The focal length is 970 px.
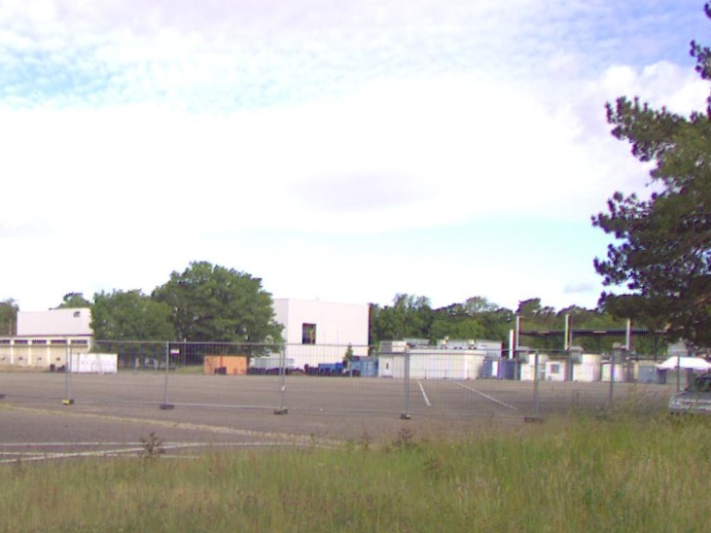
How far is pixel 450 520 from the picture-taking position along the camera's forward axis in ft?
24.7

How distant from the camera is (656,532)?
265 inches

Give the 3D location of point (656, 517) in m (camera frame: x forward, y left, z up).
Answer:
(6.85, -1.92, -1.62)

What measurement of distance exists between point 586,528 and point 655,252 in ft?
92.3

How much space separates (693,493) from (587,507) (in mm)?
816

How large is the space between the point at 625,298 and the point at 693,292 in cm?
236

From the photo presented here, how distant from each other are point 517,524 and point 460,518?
1.40 feet

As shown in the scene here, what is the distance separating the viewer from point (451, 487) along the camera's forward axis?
919 cm

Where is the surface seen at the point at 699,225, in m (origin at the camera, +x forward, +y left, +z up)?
(34.02, -10.43, 1.08)

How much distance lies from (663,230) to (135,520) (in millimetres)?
28999

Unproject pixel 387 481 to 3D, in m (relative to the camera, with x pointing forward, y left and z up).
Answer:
(9.06, -0.29, -1.91)

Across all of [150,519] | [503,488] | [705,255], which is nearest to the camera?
[150,519]

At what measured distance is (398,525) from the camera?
7.37 m

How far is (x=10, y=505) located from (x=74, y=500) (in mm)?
554

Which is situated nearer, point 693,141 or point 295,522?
point 295,522

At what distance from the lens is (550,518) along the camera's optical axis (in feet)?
24.3

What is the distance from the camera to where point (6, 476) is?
7.34 meters

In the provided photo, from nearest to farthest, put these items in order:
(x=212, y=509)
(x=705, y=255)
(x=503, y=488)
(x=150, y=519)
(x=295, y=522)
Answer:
1. (x=150, y=519)
2. (x=295, y=522)
3. (x=212, y=509)
4. (x=503, y=488)
5. (x=705, y=255)

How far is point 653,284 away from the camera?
33180mm

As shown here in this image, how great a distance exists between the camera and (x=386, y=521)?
274 inches

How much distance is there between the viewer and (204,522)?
6.62m

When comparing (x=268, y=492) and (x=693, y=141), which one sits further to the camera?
(x=693, y=141)

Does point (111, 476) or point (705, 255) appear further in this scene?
point (705, 255)
